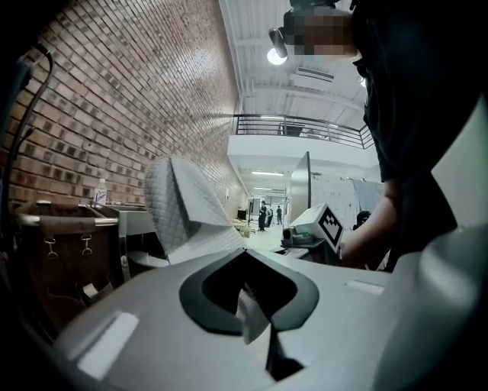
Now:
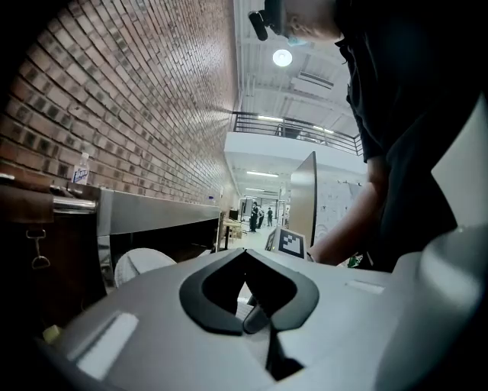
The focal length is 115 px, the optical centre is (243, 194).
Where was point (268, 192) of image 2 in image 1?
[276, 191]
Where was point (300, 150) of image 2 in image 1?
[303, 148]
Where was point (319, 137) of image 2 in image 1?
[323, 133]
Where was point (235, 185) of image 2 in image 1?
[243, 185]
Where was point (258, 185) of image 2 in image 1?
[266, 184]
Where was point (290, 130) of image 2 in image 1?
[292, 128]
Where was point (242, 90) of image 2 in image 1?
[242, 91]
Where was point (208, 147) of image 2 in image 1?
[209, 154]
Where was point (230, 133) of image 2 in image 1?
[232, 136]
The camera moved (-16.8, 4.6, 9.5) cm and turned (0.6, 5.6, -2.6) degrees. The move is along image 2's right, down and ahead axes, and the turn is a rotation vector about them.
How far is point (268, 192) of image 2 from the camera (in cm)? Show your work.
Same point in image 1: (276, 191)
Lens distortion: small
Without the rotation = (276, 191) rotated by (-0.6, -5.6, 2.6) degrees = (264, 193)
Disparity in x = 264 - 268 = -4 px, too small to triangulate
Depth ~ 531.1 cm
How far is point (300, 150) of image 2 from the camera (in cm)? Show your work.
Same point in image 1: (303, 148)
Lens distortion: too large to triangulate
Depth ~ 276.5 cm
